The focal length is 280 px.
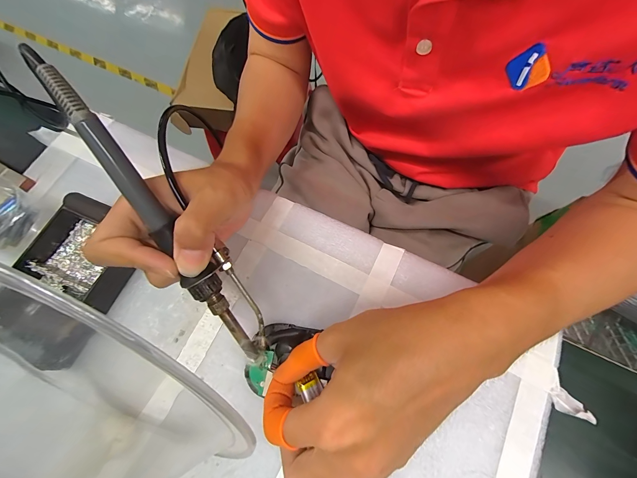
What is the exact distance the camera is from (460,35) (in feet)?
0.645

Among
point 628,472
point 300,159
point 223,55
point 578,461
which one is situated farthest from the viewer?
point 223,55

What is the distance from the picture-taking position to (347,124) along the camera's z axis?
0.395 meters

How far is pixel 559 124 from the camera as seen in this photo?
0.216 m

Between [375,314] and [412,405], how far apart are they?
0.158ft

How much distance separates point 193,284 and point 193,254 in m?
0.021

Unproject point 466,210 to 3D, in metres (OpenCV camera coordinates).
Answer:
(0.199, -0.039, 0.376)

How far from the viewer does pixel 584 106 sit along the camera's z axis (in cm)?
19.7

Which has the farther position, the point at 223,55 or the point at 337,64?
the point at 223,55

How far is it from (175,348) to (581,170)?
31.17 inches

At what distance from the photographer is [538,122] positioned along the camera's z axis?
0.225m

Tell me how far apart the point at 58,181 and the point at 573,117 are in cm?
46.3

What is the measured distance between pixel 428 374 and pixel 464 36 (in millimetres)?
222

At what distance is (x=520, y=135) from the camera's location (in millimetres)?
245

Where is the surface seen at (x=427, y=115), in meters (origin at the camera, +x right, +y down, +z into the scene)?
(0.110, -0.124, 0.281)

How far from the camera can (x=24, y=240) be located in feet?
0.843

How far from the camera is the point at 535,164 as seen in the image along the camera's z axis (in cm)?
37.3

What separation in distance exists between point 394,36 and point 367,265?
188 mm

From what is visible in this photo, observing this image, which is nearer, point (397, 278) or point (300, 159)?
point (397, 278)

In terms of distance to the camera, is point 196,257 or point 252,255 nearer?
point 196,257

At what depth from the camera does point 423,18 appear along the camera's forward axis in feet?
0.636

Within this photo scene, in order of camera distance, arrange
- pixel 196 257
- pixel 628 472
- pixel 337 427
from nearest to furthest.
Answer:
pixel 337 427
pixel 196 257
pixel 628 472

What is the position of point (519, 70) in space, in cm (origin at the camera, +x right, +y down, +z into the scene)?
(14.4, -12.0, 20.0)
